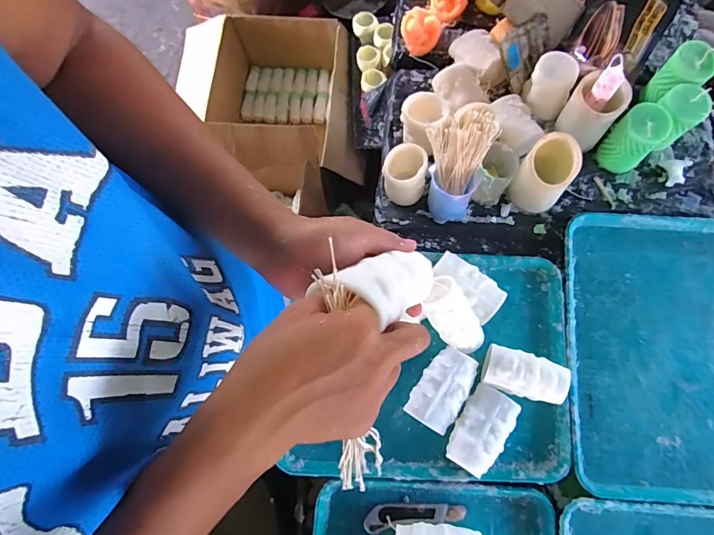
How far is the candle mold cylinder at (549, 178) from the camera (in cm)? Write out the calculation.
Edge pixels: (572, 137), (515, 209)
Real size ≈ 14.7 cm
Apparent size = √((572 - 515)² + (209 - 137)²) = 92 px
Focal length ≈ 430 px
Distance from the camera = focal length · real size / apparent size = 430 · 14.7 / 92 = 68.7 cm
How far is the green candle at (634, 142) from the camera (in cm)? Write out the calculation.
Edge pixels: (606, 170), (666, 110)
Real size ≈ 14.1 cm
Apparent size = √((666 - 606)² + (170 - 110)²) = 85 px
Distance from the camera = focal length · real size / apparent size = 430 · 14.1 / 85 = 71.3 cm
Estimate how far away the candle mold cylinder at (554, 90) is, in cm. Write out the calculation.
Edge pixels: (568, 53), (533, 116)
Real size ≈ 12.3 cm
Apparent size = √((568 - 533)² + (116 - 53)²) = 72 px
Distance from the camera = focal length · real size / apparent size = 430 · 12.3 / 72 = 73.5 cm
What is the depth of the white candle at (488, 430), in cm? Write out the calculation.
Edge pixels: (504, 393), (462, 469)
Real size ≈ 12.6 cm
Apparent size = √((504 - 462)² + (469 - 393)²) = 87 px
Distance from the camera = focal length · real size / apparent size = 430 · 12.6 / 87 = 62.3 cm
